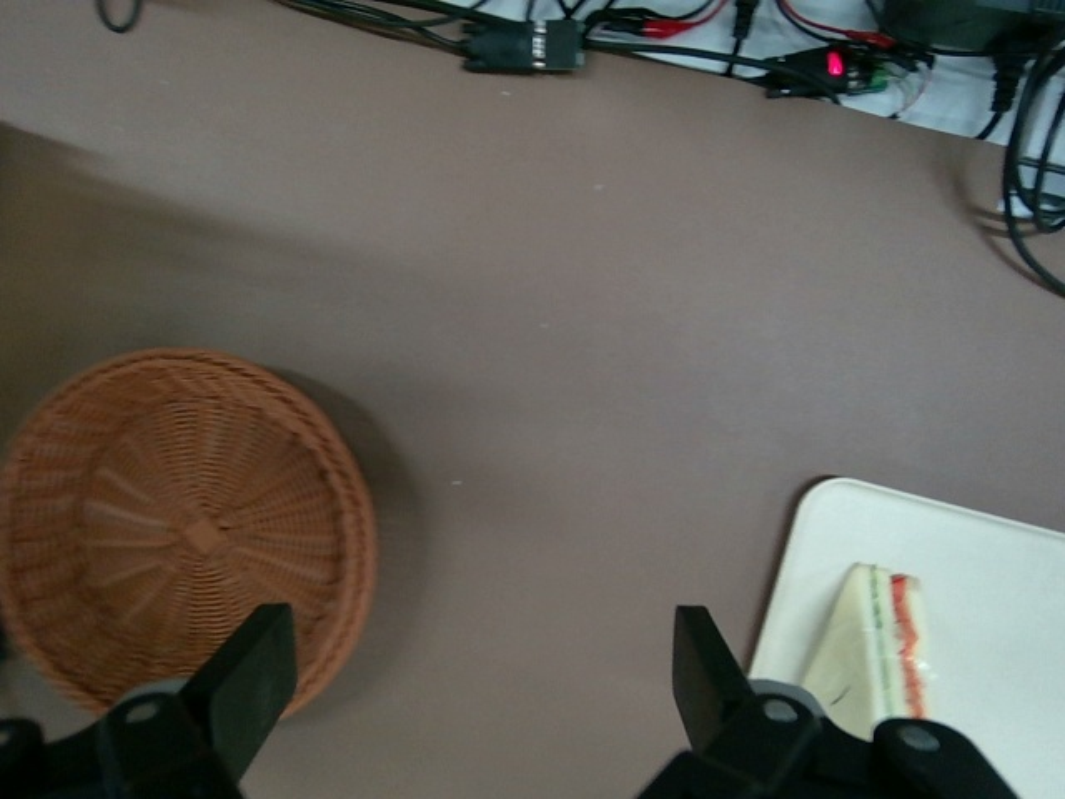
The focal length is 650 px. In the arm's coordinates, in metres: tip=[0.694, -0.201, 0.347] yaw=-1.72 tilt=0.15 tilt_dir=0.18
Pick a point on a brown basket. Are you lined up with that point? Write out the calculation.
Brown basket: at (175, 533)
Going straight down, the gripper lands at: (542, 465)
Gap right in the picture ≈ -0.292 m
Gap up in the picture ≈ -0.052 m
Picture right, in the arm's axes = (cos(yaw), sin(yaw)) = (cos(-1.72), sin(-1.72)) = (-0.149, -0.989)
Picture up, in the arm's axes = (-sin(yaw), cos(yaw)) = (0.989, -0.149)
Move = gap right · picture right + gap up · picture up = -0.292 · (-0.149, -0.989) + (-0.052) · (0.989, -0.149) = (-0.008, 0.297) m
Target = tip + move = (0.694, -0.201) + (-0.008, 0.297) = (0.686, 0.096) m
Length of the move = √((-0.008)² + 0.297²) = 0.297 m
Lined up (within 0.02 m)? 0.297 ≥ 0.02, so no
